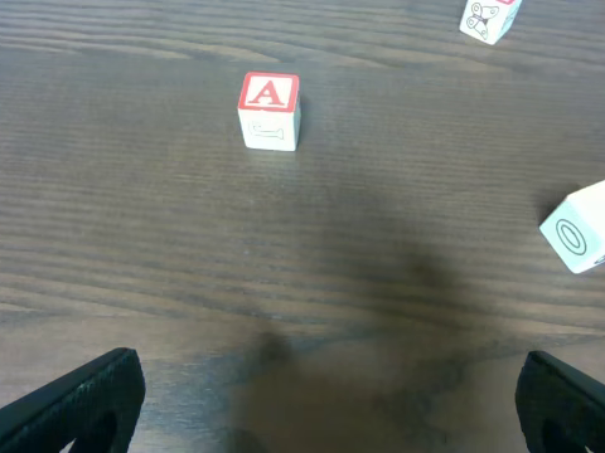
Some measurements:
Q1. If a flashlight at the block located at 599,222 were aimed straight at the cube located at 488,18, which way across the photo would its beam point, left or right?
A1. left

Q2. If a horizontal line sweeps up the photo from its bottom edge, which would it touch first, the cube located at 488,18 or the block located at 599,222?
A2. the block

Q3. Sweeping across the picture rightward, which of the block located at 599,222 or the cube located at 488,18 gets touched first?
A3. the cube

